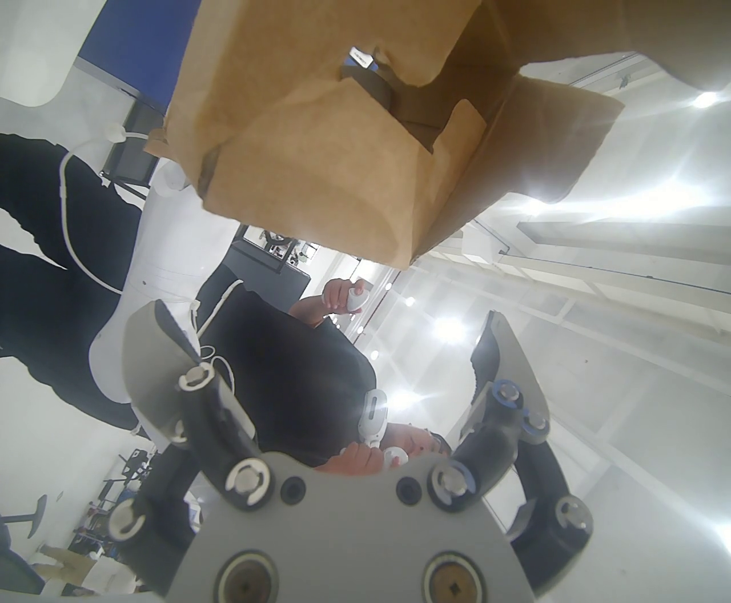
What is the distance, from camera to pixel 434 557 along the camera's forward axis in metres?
0.049

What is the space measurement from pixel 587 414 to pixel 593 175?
411.6cm

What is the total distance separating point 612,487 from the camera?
3.665 metres

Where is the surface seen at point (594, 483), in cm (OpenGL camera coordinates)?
(371.4, -282.8, -392.3)

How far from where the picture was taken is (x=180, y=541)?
0.062m

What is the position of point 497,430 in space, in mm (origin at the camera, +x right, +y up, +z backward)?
(39, -36, -74)

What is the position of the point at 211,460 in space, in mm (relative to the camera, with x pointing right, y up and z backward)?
(-36, -39, -66)

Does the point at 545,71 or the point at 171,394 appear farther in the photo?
the point at 545,71

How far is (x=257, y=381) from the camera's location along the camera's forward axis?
2.169 ft

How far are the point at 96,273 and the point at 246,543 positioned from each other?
740 millimetres

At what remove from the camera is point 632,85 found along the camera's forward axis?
3.189m

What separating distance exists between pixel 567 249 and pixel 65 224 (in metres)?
6.965

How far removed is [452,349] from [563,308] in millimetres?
2383

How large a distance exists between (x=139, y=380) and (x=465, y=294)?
725.6 centimetres

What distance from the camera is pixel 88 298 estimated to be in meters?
0.541

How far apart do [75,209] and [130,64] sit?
1.037 ft

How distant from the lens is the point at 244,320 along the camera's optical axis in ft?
2.278

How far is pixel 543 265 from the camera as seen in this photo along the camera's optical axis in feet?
17.426

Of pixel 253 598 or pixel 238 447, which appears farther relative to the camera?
pixel 238 447

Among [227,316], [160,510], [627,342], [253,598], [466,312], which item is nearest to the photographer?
[253,598]

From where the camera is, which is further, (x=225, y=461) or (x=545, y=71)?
(x=545, y=71)

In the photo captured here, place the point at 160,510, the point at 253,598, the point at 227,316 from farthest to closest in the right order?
the point at 227,316 > the point at 160,510 > the point at 253,598

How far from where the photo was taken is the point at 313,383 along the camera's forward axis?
72.6cm
